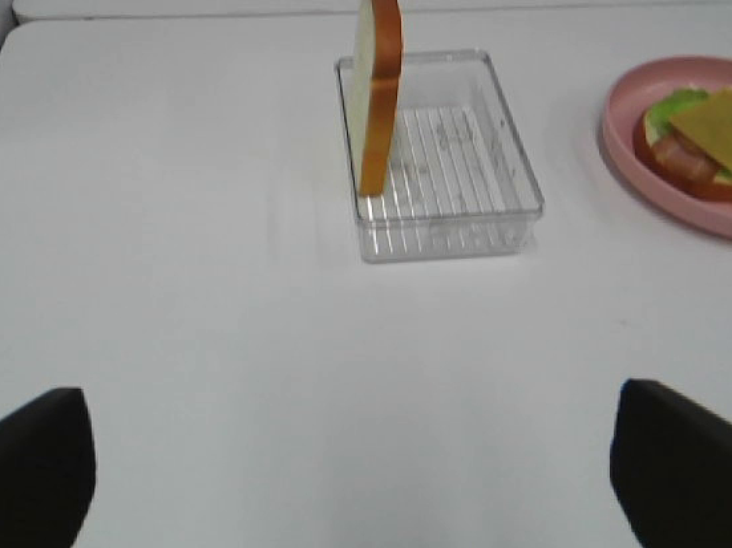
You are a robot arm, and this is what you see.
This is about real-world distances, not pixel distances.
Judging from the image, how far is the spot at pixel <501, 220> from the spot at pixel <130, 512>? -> 300 millimeters
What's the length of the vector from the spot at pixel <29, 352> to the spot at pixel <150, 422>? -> 100 millimeters
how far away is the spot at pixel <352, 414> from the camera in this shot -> 412 millimeters
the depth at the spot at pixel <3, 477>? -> 91 millimeters
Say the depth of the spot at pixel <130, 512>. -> 372 millimeters
